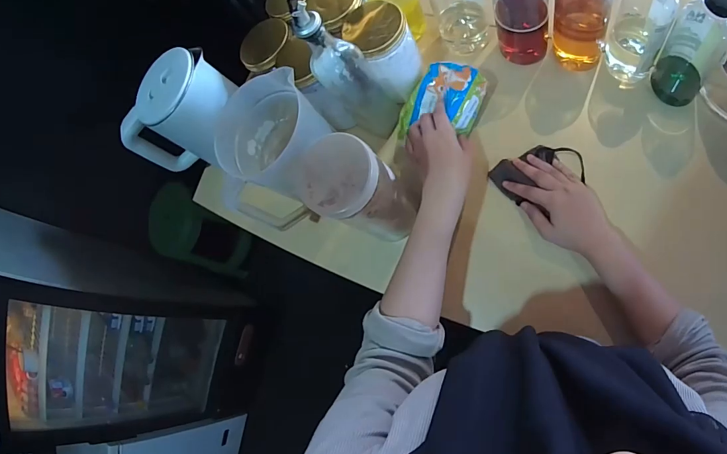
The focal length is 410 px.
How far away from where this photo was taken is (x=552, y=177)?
0.495 meters

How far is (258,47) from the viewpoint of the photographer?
55.8 cm

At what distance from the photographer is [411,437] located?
268 millimetres

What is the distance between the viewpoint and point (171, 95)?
531mm

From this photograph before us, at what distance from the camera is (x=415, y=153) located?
538mm

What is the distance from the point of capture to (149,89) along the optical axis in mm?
548

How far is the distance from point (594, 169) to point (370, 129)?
1.147 ft

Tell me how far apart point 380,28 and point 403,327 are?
37.3 centimetres

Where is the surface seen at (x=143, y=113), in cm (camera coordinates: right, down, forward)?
(-34.8, -15.5, 54.3)

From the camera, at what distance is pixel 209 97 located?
56.3cm

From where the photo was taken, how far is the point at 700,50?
0.398m

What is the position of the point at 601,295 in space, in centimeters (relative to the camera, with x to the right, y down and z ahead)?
(31.1, 10.1, 47.3)

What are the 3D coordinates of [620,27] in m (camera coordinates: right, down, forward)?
(0.355, -0.283, 0.440)

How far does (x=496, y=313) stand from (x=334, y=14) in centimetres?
47.9

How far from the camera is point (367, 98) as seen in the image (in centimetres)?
61.2
